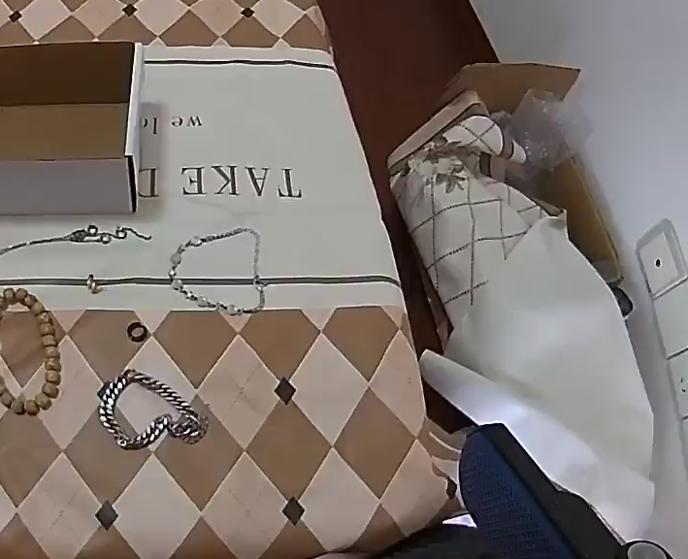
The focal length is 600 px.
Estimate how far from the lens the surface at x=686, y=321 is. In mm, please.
749 mm
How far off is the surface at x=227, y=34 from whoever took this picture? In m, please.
0.545 m
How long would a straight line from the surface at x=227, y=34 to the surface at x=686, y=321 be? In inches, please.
27.6 in
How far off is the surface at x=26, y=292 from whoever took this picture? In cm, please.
38.2 cm
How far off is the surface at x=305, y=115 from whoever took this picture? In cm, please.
52.1 cm
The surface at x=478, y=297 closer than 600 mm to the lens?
nope
